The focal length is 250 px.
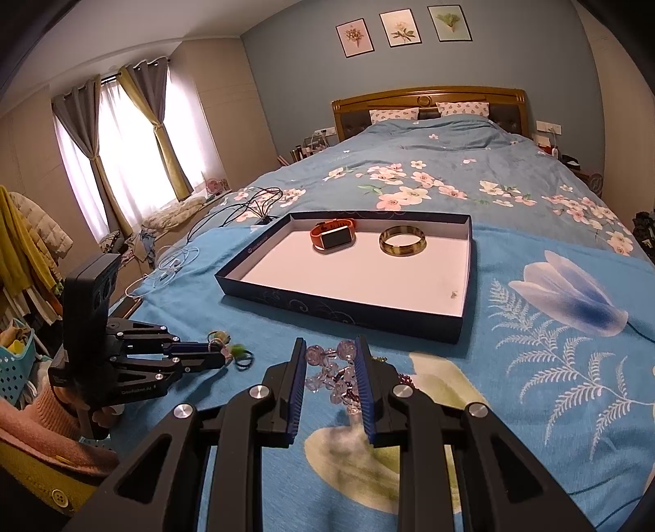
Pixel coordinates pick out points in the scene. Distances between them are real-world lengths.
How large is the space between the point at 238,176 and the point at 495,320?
276.1cm

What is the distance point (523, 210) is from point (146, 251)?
2406mm

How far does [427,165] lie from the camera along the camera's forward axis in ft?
2.729

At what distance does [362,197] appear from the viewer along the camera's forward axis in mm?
605

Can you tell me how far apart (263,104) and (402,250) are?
3084 mm

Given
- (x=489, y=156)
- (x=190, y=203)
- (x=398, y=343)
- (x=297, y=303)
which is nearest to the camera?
(x=398, y=343)

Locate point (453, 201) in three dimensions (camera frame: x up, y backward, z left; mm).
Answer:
(203, -542, -307)

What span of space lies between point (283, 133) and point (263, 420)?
10.255ft

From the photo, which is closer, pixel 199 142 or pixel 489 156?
pixel 489 156

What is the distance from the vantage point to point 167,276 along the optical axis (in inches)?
17.26

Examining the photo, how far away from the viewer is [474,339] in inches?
7.15

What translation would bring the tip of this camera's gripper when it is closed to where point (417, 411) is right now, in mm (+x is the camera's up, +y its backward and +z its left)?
(-3, 62, -26)

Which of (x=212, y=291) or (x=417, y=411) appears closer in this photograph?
(x=417, y=411)

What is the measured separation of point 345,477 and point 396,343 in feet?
0.381

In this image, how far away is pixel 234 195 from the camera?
118.4cm

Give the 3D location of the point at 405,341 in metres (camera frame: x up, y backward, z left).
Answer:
(-0.049, -0.202, -0.064)

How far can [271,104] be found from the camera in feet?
7.700

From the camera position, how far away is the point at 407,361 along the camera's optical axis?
0.186 m

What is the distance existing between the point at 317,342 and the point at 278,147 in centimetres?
308.7

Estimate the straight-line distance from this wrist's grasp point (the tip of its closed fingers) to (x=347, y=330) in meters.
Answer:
0.101

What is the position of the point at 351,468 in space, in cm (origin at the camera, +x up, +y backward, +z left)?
(-11.9, -13.0, -1.4)

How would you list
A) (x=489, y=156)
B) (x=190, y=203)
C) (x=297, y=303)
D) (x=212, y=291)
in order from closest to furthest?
1. (x=297, y=303)
2. (x=212, y=291)
3. (x=489, y=156)
4. (x=190, y=203)

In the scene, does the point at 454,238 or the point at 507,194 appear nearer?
the point at 454,238

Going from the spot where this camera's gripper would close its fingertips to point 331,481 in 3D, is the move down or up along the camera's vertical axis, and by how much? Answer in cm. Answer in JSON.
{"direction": "down", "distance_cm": 9.1}

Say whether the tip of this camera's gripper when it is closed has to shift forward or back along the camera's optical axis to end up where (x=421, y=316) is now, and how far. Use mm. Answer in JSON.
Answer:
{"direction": "forward", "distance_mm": 54}

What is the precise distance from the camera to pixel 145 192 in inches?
74.62

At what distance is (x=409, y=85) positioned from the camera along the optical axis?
5.278 ft
